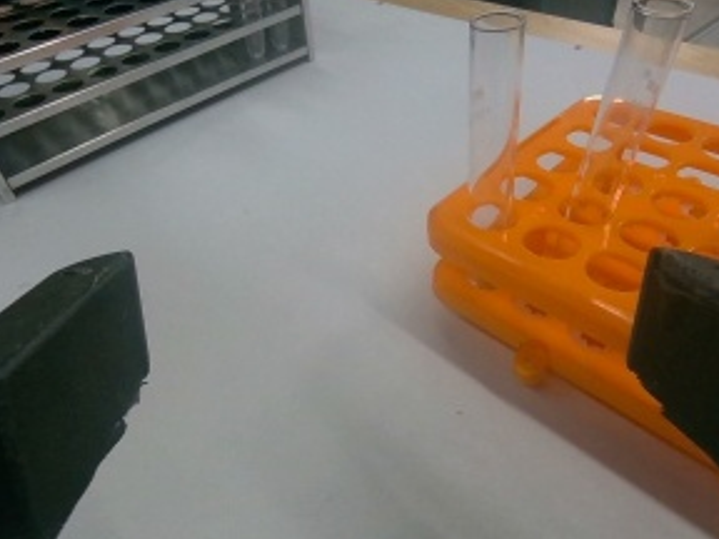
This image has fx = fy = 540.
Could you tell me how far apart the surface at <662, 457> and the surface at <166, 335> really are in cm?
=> roughly 18.9 centimetres
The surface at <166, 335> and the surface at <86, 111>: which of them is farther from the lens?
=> the surface at <86, 111>
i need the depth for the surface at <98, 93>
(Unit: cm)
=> roughly 32.0 centimetres
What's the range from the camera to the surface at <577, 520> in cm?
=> roughly 16.1 centimetres
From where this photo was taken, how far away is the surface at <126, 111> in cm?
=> roughly 34.4 centimetres
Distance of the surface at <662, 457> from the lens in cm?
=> roughly 17.4 centimetres
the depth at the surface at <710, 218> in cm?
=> roughly 18.2 centimetres
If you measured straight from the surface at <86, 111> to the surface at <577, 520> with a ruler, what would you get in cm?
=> roughly 33.8 centimetres
